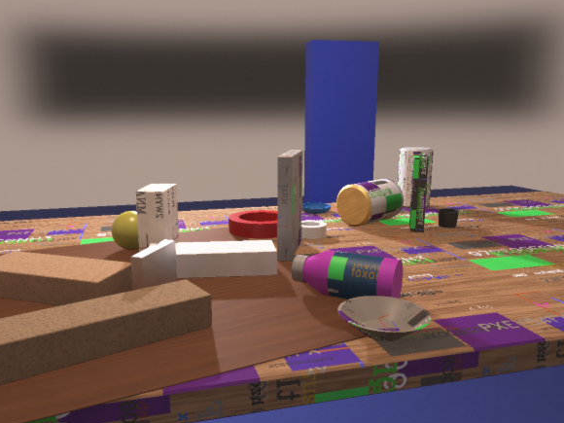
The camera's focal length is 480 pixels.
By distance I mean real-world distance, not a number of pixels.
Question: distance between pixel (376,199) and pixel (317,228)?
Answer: 134 millimeters.

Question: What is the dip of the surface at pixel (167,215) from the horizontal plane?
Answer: 90°.

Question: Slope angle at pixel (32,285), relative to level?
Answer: 90°.

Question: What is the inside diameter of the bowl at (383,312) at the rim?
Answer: 75 millimeters.

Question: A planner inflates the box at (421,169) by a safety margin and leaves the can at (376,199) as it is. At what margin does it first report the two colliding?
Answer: 13 millimeters.

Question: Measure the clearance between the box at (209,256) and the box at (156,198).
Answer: 9 millimeters.

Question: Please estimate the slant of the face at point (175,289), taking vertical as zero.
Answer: 90°.

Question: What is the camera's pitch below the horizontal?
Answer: 11°.

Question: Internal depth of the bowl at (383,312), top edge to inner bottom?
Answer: 15 millimeters.

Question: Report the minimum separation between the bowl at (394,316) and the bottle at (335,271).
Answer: 5 millimeters.

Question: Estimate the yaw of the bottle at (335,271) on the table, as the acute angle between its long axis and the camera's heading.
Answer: 65°.

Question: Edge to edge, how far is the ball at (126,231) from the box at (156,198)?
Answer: 5 millimeters.

